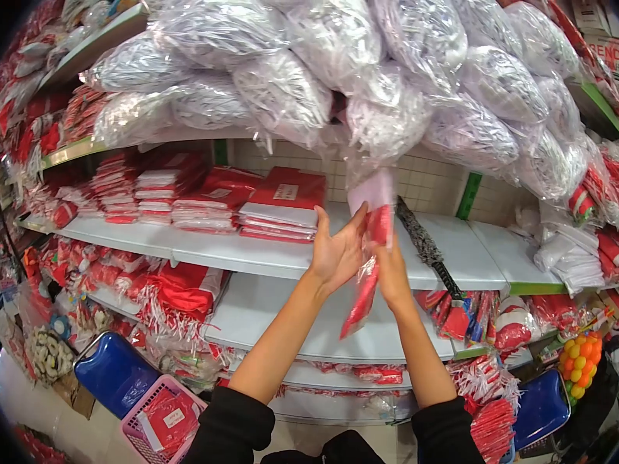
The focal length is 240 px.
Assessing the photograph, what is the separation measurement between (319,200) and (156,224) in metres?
0.483

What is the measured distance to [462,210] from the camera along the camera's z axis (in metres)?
0.738

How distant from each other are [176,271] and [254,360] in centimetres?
55.7

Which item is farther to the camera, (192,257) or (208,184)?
(208,184)

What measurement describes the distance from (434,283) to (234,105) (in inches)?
20.49

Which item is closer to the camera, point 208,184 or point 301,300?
point 301,300

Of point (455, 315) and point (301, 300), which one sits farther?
point (455, 315)

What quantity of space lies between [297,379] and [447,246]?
0.866 metres

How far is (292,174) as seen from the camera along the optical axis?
72.5cm

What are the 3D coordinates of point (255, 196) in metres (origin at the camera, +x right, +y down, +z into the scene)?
(-0.138, -0.091, 0.599)

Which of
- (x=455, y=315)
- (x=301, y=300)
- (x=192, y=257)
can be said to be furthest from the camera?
(x=455, y=315)

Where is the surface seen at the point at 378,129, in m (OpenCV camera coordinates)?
(0.073, -0.111, 0.232)

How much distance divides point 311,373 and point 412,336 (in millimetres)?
800

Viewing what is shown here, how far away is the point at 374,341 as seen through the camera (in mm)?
714

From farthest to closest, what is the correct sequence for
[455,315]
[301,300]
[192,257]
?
[455,315]
[192,257]
[301,300]

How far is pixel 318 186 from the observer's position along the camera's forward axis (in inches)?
26.32

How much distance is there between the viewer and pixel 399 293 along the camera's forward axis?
0.314 meters

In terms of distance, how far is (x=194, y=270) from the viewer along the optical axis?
744 mm

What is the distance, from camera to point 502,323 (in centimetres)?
61.2

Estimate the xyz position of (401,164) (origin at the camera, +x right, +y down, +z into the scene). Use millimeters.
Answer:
(291, -217, 701)

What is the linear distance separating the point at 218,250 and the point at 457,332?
798mm

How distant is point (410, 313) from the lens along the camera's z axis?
30.9cm

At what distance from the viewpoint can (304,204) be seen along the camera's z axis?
0.594m
